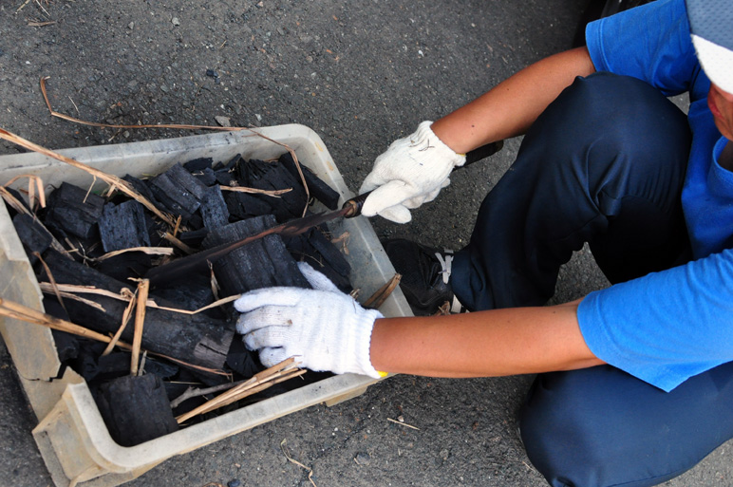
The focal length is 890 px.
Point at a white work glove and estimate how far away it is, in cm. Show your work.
Location: (309, 327)
Edge pixels: (234, 306), (369, 342)
Apparent span = sqrt((369 - 234)**2 + (342 - 306)**2) = 140 px
True span ~ 19.0 cm
Distance = focal length * true span / apparent span = 890 * 19.0 / 140 = 120.8 cm
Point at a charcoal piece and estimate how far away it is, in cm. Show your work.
Location: (157, 325)
Edge pixels: (41, 271), (225, 355)
Apparent span = sqrt((225 - 41)**2 + (355 - 271)**2) = 202 px
True span ~ 26.8 cm
Distance = focal length * true span / apparent span = 890 * 26.8 / 202 = 118.1 cm
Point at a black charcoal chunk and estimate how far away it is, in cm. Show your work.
Location: (253, 258)
Edge pixels: (206, 237), (309, 285)
Apparent span = sqrt((309 - 206)**2 + (285 - 237)**2) = 114 px
True span ~ 16.3 cm
Distance = focal length * true span / apparent span = 890 * 16.3 / 114 = 127.3 cm
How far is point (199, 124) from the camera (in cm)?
156.8
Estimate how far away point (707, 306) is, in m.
1.071
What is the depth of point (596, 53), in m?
1.359
